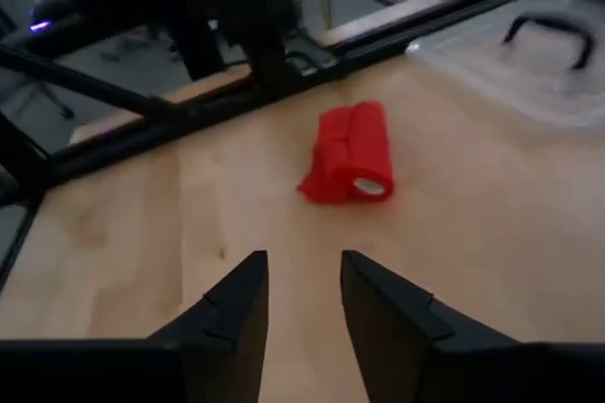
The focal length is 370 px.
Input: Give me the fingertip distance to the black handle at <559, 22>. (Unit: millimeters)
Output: Distance from the claw tips to the black handle at <559, 22> is estimated at 428 millimeters.
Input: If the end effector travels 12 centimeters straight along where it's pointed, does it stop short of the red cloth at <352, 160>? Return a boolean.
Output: True
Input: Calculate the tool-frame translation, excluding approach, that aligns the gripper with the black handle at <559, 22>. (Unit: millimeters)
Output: In the gripper frame, pointing the fingers straight at the black handle at <559, 22> calls for a shift of 280 millimeters to the right and 98 millimeters up.
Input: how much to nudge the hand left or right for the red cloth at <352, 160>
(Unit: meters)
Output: The sideways correction needed to align the end effector with the red cloth at <352, 160> is 0.056 meters to the right.
